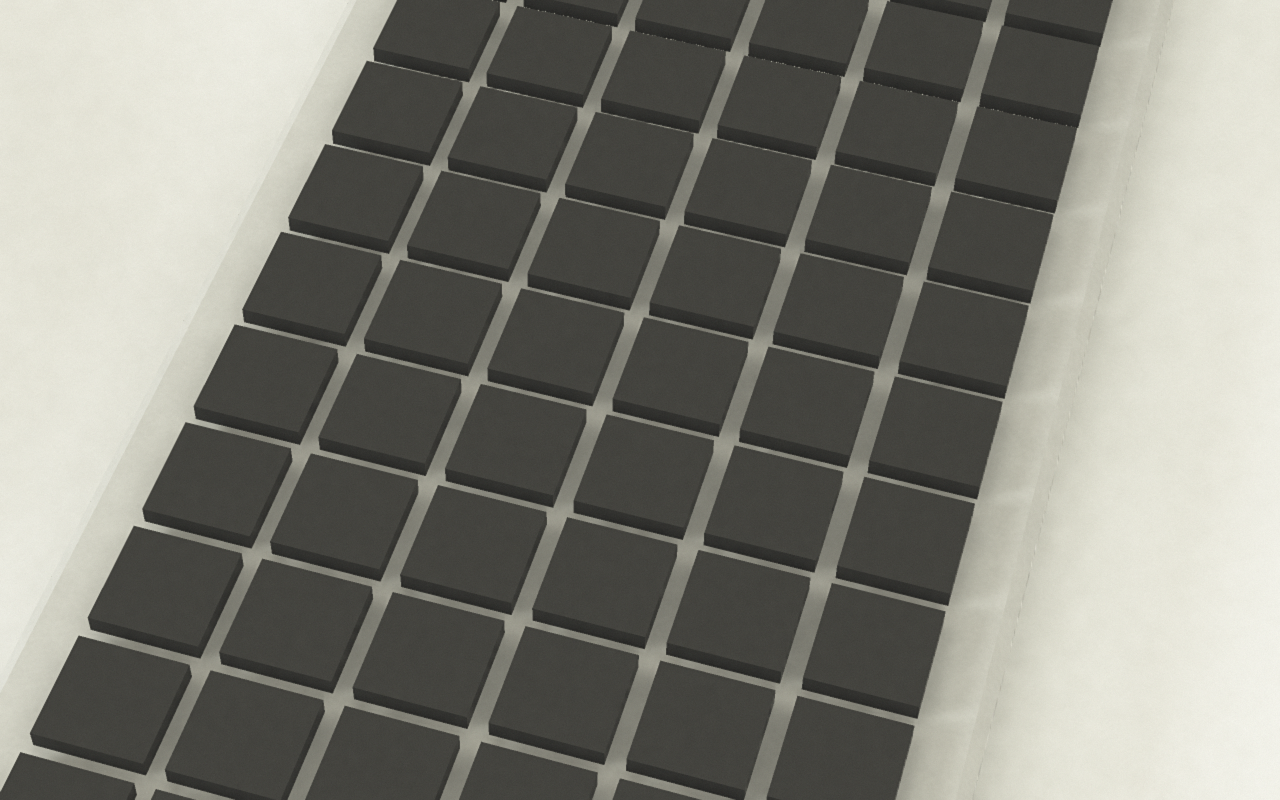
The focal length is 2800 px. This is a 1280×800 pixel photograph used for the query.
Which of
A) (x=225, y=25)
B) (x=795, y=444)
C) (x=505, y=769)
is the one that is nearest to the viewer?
(x=505, y=769)

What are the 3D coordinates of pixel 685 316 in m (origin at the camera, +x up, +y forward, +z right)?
(0.012, 0.415, 0.007)

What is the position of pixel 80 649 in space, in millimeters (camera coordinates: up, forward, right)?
(-33, 376, -75)

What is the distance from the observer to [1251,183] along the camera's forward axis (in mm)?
455

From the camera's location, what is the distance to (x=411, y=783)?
0.364 meters

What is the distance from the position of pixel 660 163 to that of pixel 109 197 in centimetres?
9.0

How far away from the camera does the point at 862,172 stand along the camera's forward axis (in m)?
0.432

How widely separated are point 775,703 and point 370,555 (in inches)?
2.34

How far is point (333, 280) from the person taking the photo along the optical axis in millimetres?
417

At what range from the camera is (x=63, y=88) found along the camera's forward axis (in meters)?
0.464

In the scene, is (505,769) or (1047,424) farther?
(1047,424)

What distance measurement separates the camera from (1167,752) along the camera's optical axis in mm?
388

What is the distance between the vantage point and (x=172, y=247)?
44.3cm

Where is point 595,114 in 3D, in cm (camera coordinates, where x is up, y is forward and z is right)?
(4.5, 43.9, -0.7)

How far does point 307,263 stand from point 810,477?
8.3cm

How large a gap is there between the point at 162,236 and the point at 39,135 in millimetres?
31

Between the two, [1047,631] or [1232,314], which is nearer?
[1047,631]

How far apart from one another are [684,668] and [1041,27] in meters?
0.138

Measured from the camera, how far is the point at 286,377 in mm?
405

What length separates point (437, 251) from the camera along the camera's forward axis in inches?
16.56

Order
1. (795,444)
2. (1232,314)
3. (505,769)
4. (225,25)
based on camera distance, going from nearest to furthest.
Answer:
(505,769), (795,444), (1232,314), (225,25)

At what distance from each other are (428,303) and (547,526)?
4.2 centimetres
